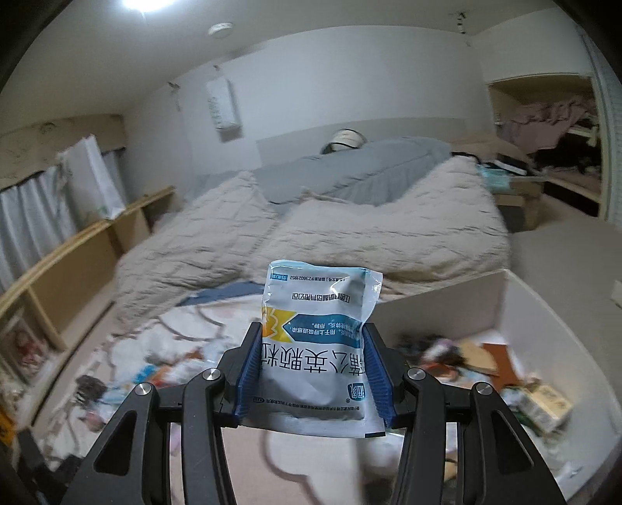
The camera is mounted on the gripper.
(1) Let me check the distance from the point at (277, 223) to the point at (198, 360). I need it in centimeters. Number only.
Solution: 56.0
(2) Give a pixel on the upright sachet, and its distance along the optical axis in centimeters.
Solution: (317, 342), 10.6 cm
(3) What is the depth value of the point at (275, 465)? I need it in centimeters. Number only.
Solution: 22.1
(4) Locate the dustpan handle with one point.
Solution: no dustpan handle visible
